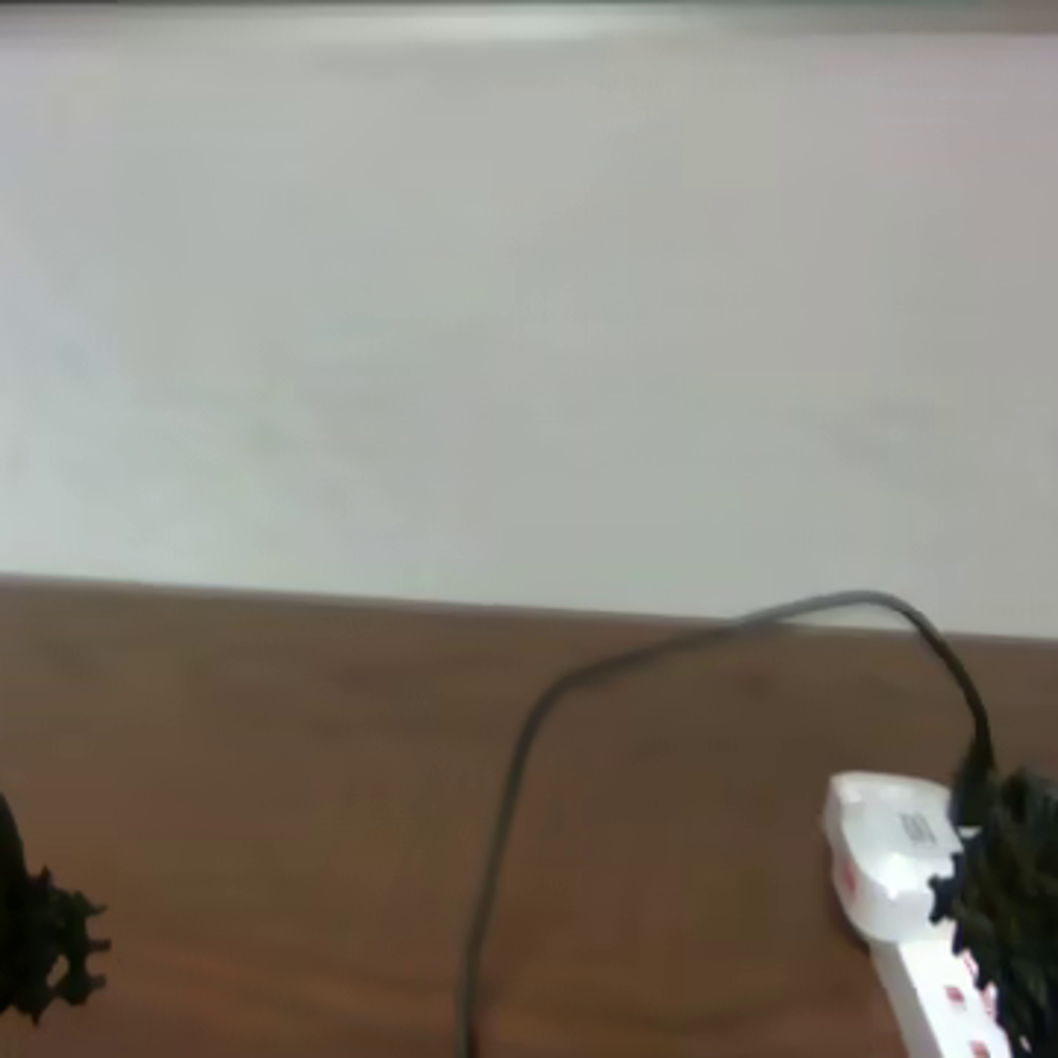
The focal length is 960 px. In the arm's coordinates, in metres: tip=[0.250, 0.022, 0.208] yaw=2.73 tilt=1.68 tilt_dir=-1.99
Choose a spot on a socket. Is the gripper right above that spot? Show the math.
Socket: pixel (912, 880)
Where the gripper would land: below the image
Error right in the image ~ 0.150 m
Error up in the image ~ 0.201 m
Image right, in the arm's axes = (cos(yaw), sin(yaw)) = (cos(2.73), sin(2.73)) = (-0.916, 0.400)
Image up, in the arm's axes = (-sin(yaw), cos(yaw)) = (-0.400, -0.916)
Move = error right * image right + error up * image up = 0.150 * (-0.916, 0.400) + 0.201 * (-0.400, -0.916) = (-0.218, -0.124) m
New position = tip + move = (0.250, 0.022) + (-0.218, -0.124) = (0.032, -0.102) m
Length of the move = sqrt((-0.218)**2 + (-0.124)**2) = 0.251 m
Lined up (within 0.02 m)? 0.251 >= 0.02, so no
